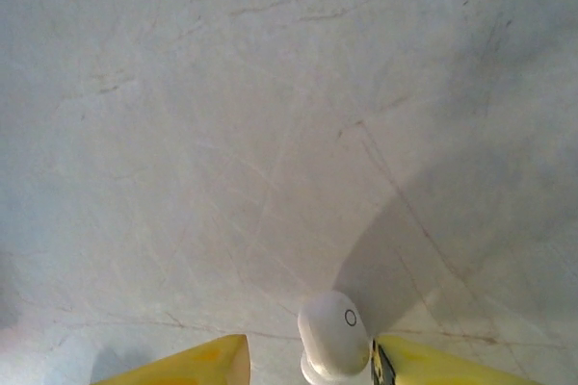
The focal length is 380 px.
The end effector points straight at the small white earbud seen at 334,344 after shifting 6 millimeters to the right and 6 millimeters up.
